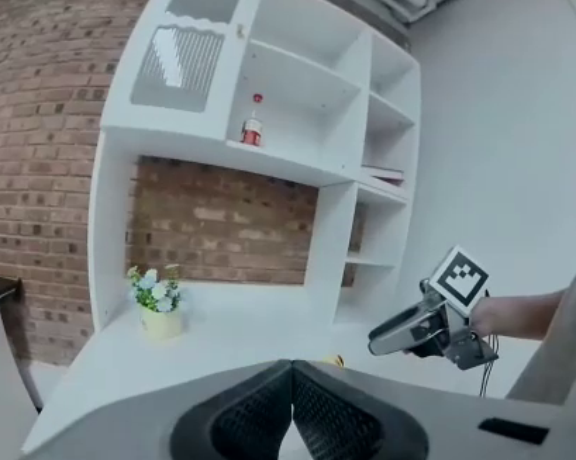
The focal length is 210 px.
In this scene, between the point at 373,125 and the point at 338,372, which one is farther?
the point at 373,125

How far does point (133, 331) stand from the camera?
460 millimetres

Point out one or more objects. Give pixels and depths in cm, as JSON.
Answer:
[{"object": "pot", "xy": [159, 320], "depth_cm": 45.4}]

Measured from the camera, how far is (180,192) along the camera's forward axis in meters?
0.750

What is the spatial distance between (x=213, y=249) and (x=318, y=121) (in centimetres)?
68.1

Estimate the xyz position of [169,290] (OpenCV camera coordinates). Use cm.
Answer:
(-30.6, 15.0, 49.1)

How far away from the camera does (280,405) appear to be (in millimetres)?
83

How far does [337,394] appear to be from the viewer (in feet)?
0.215

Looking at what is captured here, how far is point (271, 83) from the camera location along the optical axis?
0.693 m

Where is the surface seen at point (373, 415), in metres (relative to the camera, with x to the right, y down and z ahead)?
(0.028, 0.059, 0.050)

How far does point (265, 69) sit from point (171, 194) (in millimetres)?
541

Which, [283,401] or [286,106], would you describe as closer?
[283,401]

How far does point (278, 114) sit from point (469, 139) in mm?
924

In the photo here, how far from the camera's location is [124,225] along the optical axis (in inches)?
23.91

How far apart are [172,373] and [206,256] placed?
19.42 inches

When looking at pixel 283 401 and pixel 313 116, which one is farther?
pixel 313 116

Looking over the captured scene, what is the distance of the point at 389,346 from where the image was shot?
24.9 cm

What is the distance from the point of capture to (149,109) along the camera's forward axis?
41.5 cm
